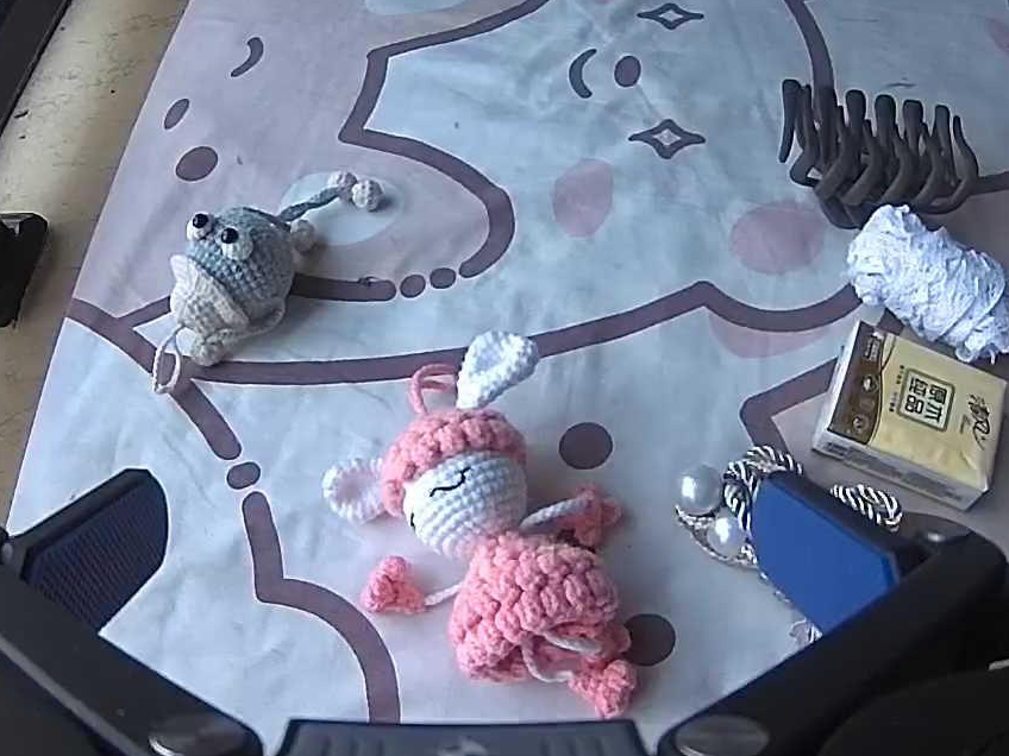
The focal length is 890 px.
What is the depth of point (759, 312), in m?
0.378
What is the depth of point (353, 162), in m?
0.458
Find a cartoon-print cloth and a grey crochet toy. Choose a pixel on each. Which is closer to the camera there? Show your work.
Cartoon-print cloth: at (557, 67), depth ≈ 47.8 cm
Grey crochet toy: at (233, 276), depth ≈ 37.8 cm
Comparison: 37.8 < 47.8
Closer to the camera: grey crochet toy
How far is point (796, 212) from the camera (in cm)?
40.5
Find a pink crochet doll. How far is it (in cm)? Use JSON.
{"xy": [537, 603], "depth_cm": 27.4}
